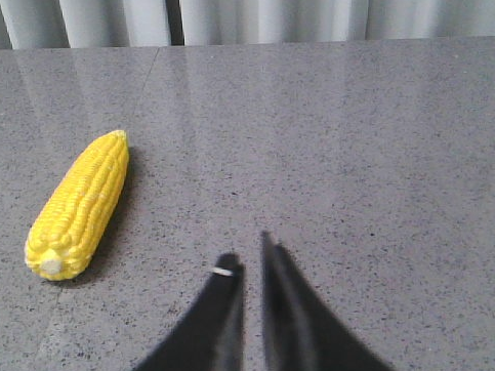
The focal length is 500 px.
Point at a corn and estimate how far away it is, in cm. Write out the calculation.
Pixel: (66, 234)
Opposite edges: (55, 190), (109, 216)
Size in pixels = √((109 - 55)² + (216 - 190)²) = 60 px
Physical size ≈ 4.5 cm
Distance from the camera = focal length · physical size / size in pixels = 500 · 4.5 / 60 = 37.5 cm
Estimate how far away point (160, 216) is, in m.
0.435
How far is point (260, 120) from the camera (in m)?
0.567
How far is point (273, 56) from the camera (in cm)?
71.2
